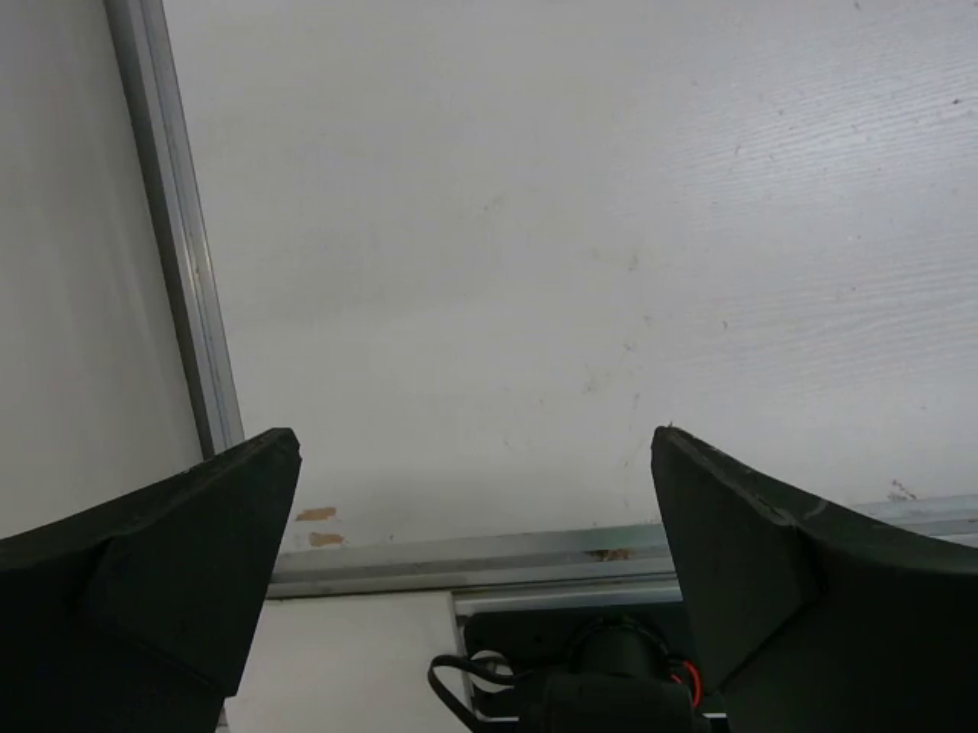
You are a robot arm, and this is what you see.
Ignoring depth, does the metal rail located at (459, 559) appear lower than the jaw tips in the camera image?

yes

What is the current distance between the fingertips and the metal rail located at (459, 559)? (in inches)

10.7 inches

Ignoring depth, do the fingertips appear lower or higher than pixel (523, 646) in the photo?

higher

